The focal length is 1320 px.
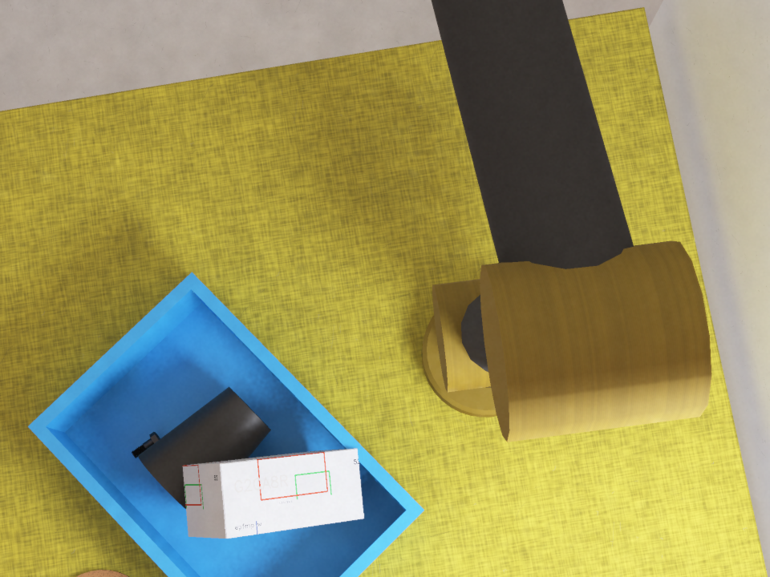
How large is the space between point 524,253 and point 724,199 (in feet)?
2.129

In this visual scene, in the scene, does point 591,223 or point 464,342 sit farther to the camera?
point 464,342

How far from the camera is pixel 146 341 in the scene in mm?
1222

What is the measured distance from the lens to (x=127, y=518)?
3.819ft

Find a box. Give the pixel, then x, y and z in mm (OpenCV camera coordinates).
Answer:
[272, 493], at (-96, 174, 1123)

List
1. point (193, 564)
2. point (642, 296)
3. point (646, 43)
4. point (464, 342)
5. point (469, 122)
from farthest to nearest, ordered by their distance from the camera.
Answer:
point (646, 43)
point (193, 564)
point (464, 342)
point (469, 122)
point (642, 296)

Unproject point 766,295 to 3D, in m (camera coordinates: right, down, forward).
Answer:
(0.340, 0.006, 1.178)

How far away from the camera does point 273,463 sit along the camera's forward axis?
1.127 m

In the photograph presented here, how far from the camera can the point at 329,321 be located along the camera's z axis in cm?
127.1

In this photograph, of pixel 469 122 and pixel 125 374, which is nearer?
pixel 469 122

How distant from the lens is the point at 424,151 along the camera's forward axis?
51.23 inches

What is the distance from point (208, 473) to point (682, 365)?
1.911ft

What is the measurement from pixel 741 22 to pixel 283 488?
556 mm

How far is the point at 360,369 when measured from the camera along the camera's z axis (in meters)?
1.263

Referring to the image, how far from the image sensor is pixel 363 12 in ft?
6.868

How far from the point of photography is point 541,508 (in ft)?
4.069

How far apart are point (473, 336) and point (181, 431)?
353 millimetres

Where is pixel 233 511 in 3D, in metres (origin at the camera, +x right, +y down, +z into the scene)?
(-0.126, 0.186, 1.101)
